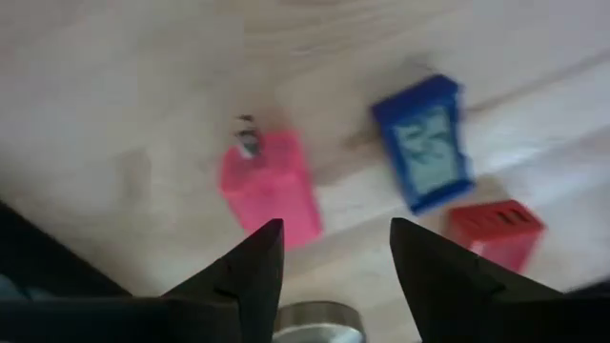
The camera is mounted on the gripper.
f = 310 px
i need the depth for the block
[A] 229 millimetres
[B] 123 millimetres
[B]
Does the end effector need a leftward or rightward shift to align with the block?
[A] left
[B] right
[A]
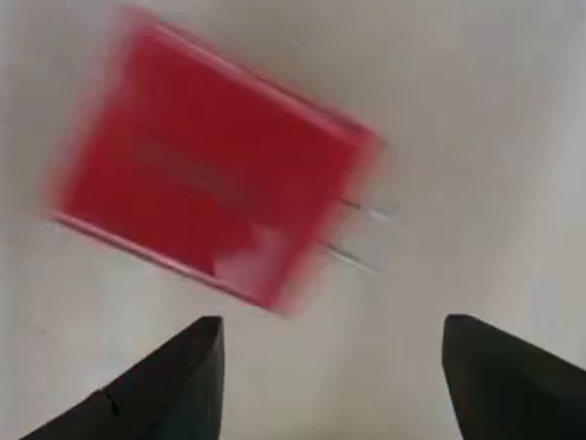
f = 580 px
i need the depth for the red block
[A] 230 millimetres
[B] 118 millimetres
[B]
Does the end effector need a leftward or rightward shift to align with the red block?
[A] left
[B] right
[A]
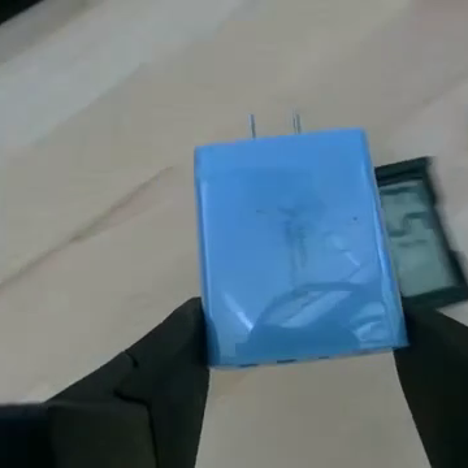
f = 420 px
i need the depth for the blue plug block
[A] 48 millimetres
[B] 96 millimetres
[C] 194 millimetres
[B]
